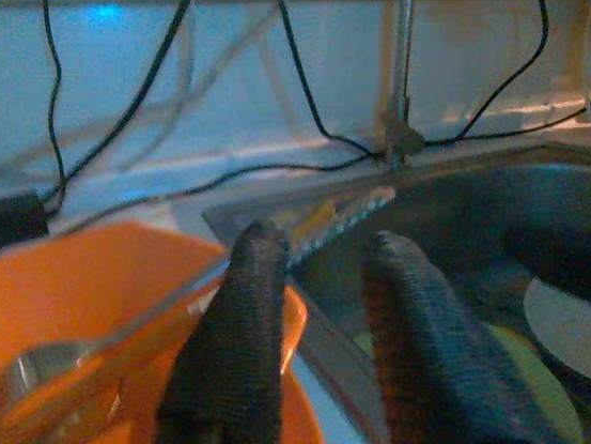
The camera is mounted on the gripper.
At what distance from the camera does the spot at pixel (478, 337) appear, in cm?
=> approximately 6.5 centimeters
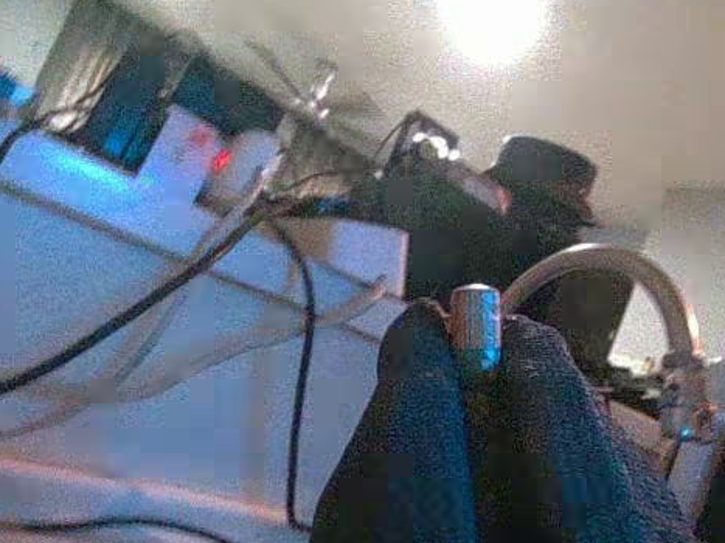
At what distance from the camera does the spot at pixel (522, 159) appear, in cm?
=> approximately 78.8 centimeters
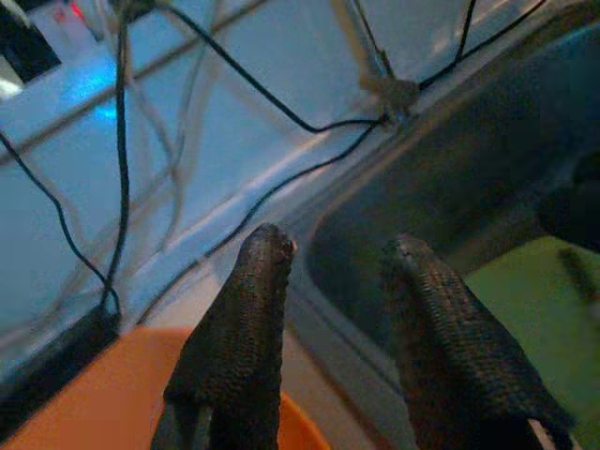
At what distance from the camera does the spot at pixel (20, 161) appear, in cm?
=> approximately 34.0 centimeters
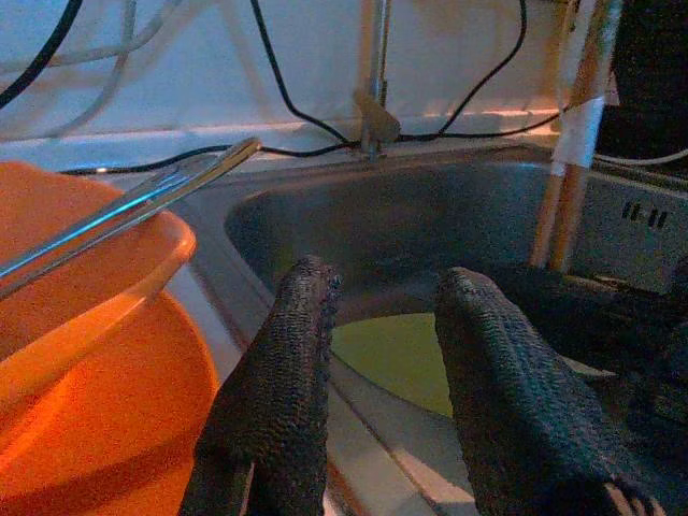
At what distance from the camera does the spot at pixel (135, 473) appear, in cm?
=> approximately 14.1 centimeters
